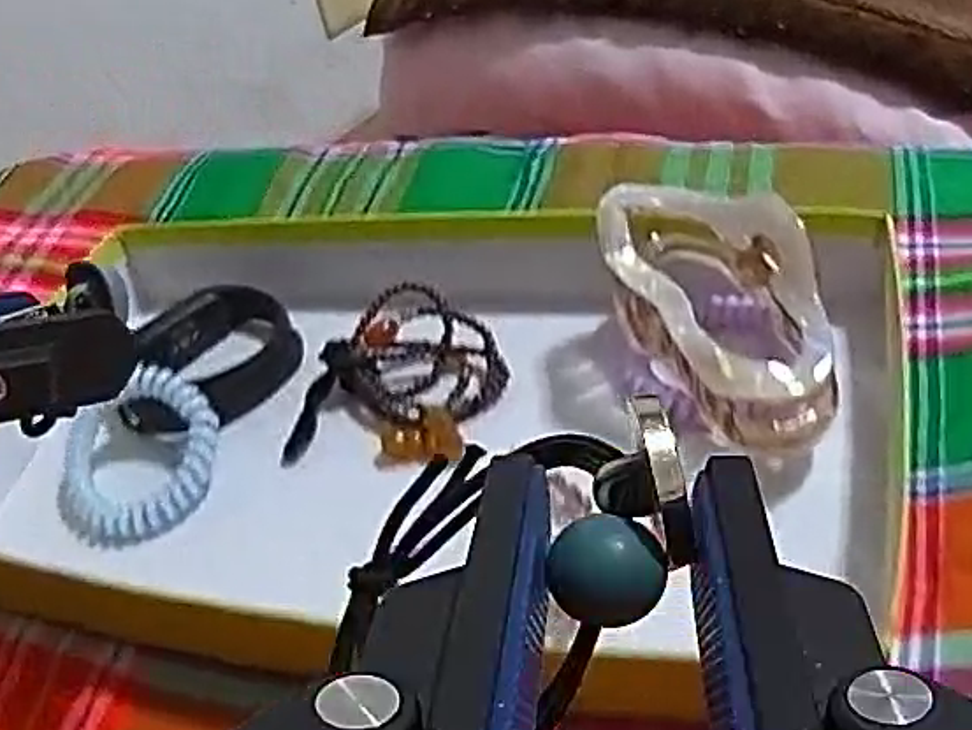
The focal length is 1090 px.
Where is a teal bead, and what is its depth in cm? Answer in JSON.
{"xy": [602, 567], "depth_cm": 11.2}
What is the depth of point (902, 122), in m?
0.47
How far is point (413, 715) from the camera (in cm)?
7.7
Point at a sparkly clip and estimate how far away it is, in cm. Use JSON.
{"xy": [777, 401], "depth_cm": 25.1}
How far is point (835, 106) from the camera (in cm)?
48.3
